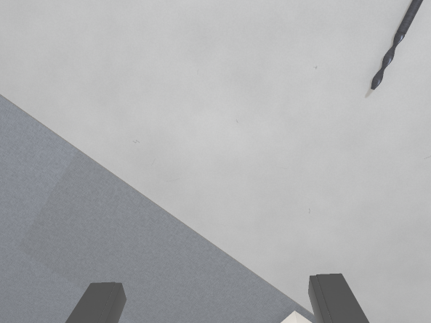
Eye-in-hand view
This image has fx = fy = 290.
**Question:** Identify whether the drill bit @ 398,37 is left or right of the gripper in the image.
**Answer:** Right, as far as I can tell.

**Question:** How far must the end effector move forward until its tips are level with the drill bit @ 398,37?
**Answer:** That'd be 0.086 m.

